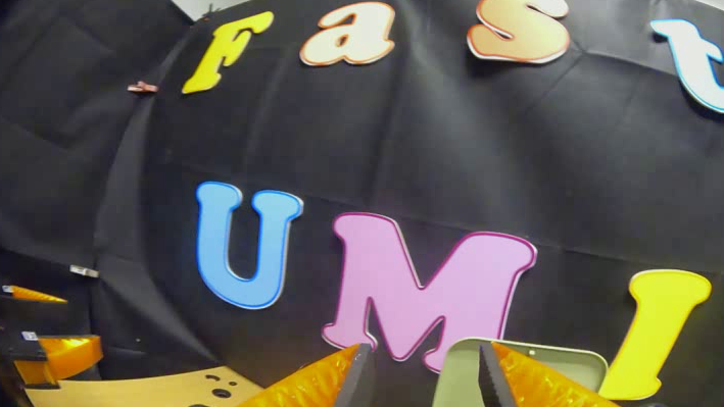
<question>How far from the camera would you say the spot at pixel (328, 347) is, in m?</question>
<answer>The depth is 0.583 meters.</answer>
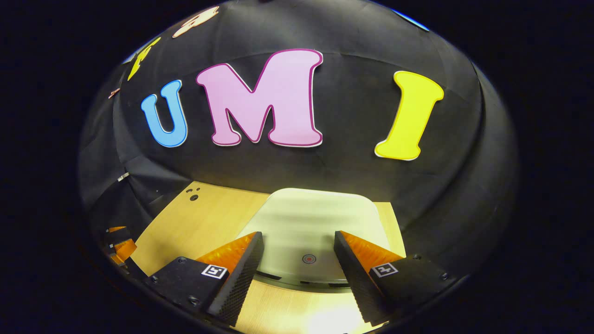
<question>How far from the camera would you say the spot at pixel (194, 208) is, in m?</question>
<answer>The depth is 0.558 meters.</answer>
